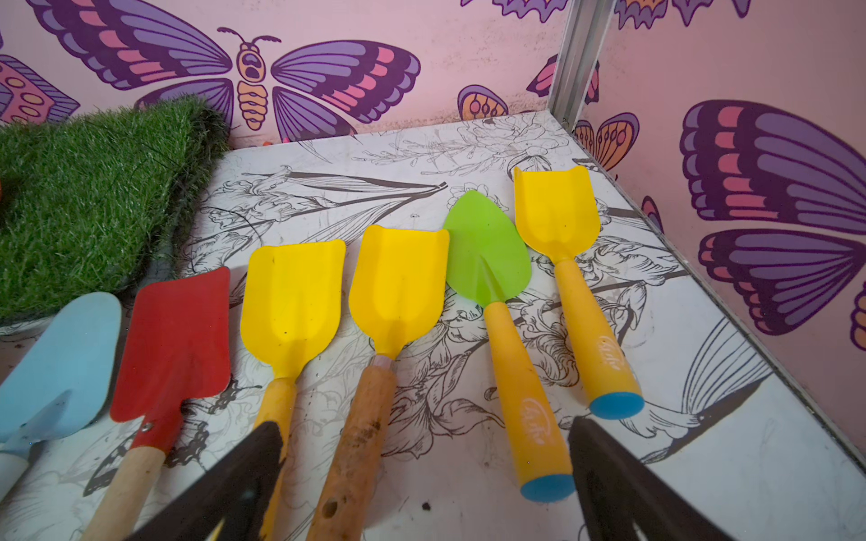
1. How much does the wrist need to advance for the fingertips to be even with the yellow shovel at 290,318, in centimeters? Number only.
11.2
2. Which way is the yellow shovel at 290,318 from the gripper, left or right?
left
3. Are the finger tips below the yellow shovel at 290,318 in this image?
yes
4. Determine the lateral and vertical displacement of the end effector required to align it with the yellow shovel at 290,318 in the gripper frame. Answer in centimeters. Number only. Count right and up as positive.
[-9.7, -3.8]
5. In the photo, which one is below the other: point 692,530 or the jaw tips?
point 692,530
